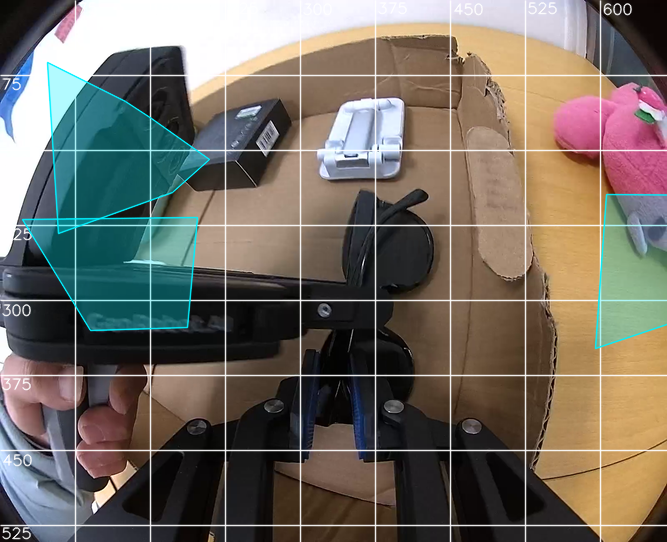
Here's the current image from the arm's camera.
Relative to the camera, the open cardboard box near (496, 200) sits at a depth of 7.1 centimetres.
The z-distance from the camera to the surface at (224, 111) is 21.9 centimetres.
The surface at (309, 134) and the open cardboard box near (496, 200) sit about 20.0 centimetres from each other.
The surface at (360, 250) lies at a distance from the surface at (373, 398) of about 7.2 centimetres.
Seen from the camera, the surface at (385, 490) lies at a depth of 10.7 centimetres.
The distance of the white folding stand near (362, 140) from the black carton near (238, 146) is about 10.4 centimetres.
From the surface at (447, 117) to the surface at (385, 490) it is 27.2 centimetres.
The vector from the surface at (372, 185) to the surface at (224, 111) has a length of 20.5 centimetres.
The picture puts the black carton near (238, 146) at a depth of 18.0 centimetres.
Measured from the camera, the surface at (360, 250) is 12.5 centimetres away.
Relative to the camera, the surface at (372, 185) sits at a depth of 16.9 centimetres.
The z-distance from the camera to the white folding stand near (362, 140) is 15.9 centimetres.
